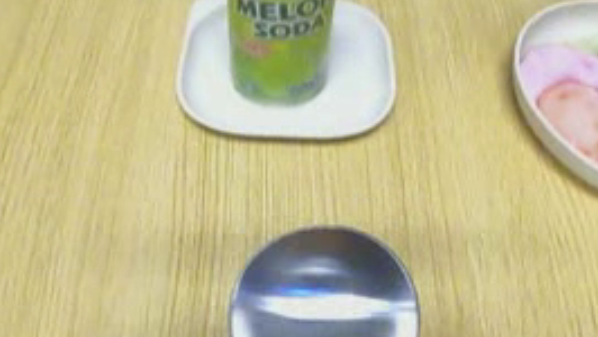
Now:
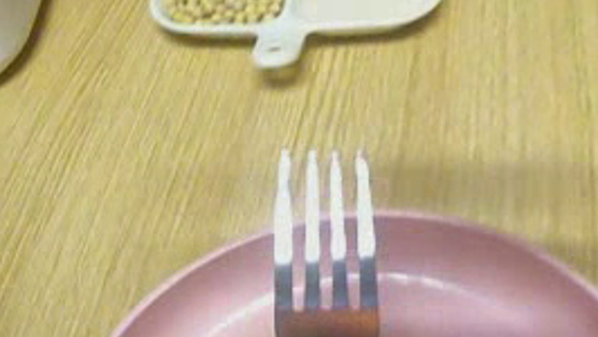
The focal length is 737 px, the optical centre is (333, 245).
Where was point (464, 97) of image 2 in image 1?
out of view
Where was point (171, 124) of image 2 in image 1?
out of view
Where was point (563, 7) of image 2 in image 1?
out of view
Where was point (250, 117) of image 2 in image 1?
out of view
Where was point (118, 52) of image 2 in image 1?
out of view
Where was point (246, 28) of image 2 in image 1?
out of view
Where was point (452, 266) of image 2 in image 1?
out of view
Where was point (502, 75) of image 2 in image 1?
out of view
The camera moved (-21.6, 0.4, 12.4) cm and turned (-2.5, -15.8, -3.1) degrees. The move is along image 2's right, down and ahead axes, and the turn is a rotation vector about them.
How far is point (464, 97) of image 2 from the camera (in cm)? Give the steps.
In image 1: out of view, so can't triangulate
Estimated depth ≈ 33.4 cm
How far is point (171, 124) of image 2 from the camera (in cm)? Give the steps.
In image 1: out of view, so can't triangulate
Estimated depth ≈ 34.7 cm
